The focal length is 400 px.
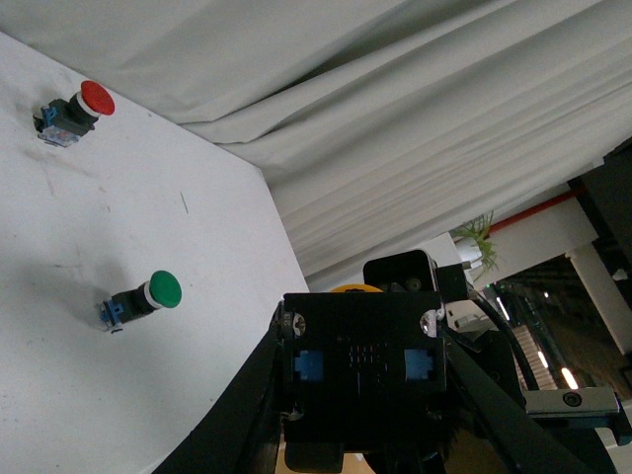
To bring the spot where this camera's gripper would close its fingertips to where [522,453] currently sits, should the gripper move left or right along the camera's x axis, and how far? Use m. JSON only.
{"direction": "right", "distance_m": 0.024}

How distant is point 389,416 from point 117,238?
1.411 ft

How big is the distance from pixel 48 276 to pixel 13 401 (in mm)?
108

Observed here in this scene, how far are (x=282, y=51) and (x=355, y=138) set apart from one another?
0.370 meters

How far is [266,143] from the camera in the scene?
0.791m

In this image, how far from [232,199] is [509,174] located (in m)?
1.161

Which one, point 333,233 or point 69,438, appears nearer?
point 69,438

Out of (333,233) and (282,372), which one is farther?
(333,233)

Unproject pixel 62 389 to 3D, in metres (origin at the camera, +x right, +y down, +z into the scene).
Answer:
(-0.203, 0.118, 0.312)

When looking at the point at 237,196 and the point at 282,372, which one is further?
the point at 237,196

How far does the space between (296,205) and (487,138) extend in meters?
0.547

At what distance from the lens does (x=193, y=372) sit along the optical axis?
0.458m

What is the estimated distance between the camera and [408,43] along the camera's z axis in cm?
61.7

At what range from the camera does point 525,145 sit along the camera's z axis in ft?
4.089

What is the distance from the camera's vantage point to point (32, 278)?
329mm

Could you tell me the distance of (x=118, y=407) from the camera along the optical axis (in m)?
0.350

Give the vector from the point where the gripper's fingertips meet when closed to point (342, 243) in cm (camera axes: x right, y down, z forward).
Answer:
(9.0, -1.7, 141.6)

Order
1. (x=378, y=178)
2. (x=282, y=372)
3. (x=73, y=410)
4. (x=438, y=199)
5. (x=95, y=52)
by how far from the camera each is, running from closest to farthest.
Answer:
(x=282, y=372)
(x=73, y=410)
(x=95, y=52)
(x=378, y=178)
(x=438, y=199)

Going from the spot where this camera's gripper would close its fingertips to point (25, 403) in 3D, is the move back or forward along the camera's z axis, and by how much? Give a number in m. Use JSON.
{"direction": "forward", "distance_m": 0.182}

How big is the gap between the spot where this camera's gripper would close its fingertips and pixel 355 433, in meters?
0.029

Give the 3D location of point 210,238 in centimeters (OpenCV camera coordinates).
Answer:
(-16.7, -0.6, 62.5)

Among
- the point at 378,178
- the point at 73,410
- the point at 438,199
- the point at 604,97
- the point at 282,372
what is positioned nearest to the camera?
the point at 282,372

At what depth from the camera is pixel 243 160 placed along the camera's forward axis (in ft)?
2.873

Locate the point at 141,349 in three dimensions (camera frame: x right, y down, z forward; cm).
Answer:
(-17.9, 11.0, 40.2)

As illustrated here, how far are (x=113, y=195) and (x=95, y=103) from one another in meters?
0.112

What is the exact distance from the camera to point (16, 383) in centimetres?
28.4

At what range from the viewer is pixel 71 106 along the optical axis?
0.385 m
